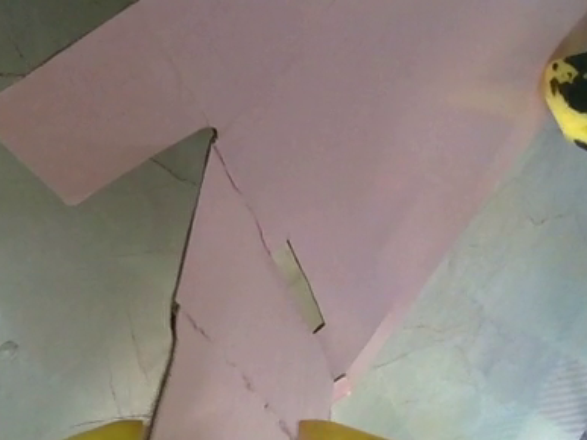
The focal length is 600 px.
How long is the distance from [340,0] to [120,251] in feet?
0.281

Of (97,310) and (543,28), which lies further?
(543,28)

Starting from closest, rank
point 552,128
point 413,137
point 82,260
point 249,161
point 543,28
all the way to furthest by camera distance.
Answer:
point 82,260, point 249,161, point 413,137, point 543,28, point 552,128

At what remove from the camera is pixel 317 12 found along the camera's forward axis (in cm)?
15.3

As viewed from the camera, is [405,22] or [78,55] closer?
[78,55]

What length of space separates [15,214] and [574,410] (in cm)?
63.5

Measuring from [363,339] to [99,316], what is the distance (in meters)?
0.126

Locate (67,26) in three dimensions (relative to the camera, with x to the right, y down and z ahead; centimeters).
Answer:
(-4.2, -3.6, 10.7)

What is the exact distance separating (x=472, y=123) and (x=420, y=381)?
0.135 meters

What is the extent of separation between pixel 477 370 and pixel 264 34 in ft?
0.904

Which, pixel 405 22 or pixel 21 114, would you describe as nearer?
pixel 21 114

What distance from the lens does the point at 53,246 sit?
12.3cm

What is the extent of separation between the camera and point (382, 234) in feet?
0.716

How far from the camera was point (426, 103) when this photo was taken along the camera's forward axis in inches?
8.12

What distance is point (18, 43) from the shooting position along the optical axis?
0.102 m

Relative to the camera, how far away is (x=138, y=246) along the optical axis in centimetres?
14.0

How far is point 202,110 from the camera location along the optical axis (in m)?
0.138

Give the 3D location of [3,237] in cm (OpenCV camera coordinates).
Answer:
(-5.8, 0.3, 11.3)

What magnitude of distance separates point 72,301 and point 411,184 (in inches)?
5.18

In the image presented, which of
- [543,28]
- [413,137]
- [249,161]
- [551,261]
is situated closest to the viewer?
[249,161]

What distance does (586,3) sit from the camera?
26.5 centimetres

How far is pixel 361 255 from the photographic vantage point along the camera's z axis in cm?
21.3

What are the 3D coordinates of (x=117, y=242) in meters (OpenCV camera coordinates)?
(-0.041, 0.005, 0.135)
